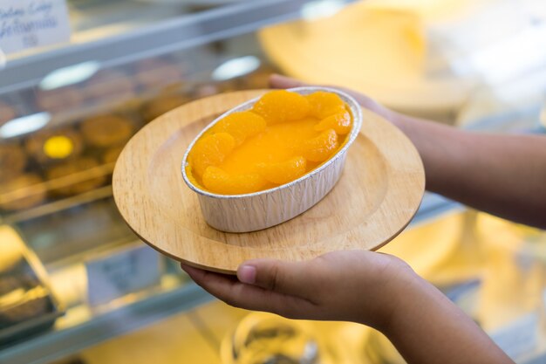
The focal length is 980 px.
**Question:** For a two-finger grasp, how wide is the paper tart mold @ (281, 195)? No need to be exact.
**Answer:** approx. 10 cm

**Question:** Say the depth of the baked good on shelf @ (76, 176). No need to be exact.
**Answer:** approx. 99 cm

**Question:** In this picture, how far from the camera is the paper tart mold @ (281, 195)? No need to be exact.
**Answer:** approx. 79 cm

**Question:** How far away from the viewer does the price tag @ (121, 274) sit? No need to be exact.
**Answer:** approx. 96 cm

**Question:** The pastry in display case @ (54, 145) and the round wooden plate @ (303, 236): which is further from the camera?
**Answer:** the pastry in display case

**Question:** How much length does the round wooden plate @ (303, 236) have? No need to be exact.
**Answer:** approx. 26 cm

